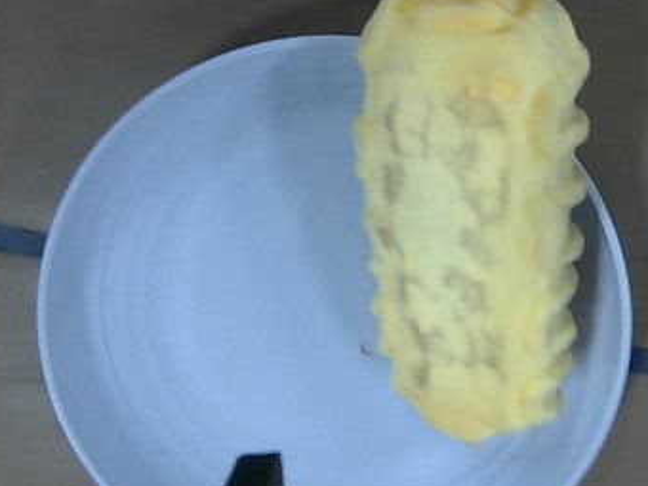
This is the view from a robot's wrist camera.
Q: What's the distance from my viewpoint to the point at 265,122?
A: About 30.7 cm
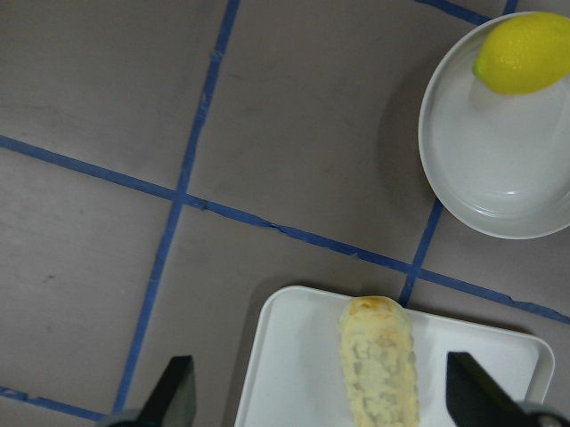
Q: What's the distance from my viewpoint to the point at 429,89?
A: About 35.3 cm
